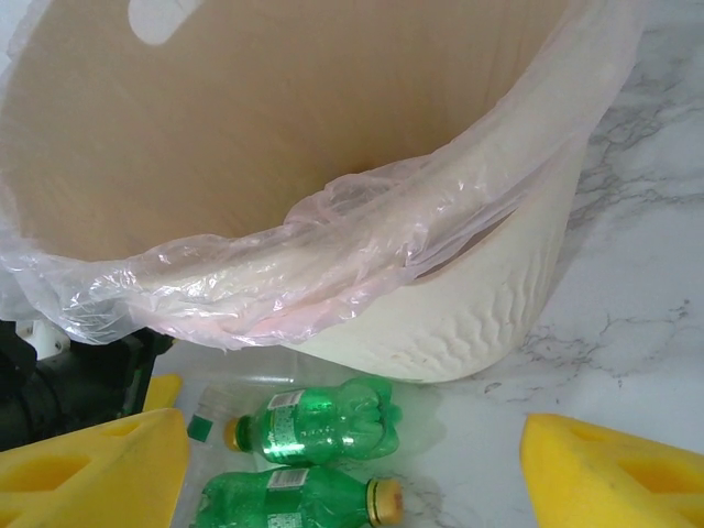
(1) For this image, is the camera closer to point (97, 26) or not, when compared with the bin wall seen at (472, 308)? (Y/N)
Solution: N
(2) which one closer to camera, point (514, 422) or point (25, 496)?
Solution: point (25, 496)
(3) Does point (482, 289) appear closer to the camera than point (523, 316) in this picture? (Y/N)
Solution: Y
